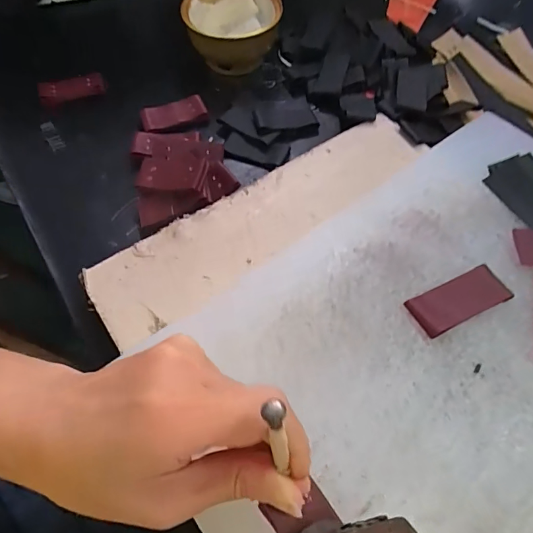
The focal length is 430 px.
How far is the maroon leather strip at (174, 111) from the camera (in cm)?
41.2
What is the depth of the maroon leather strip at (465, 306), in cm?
26.5
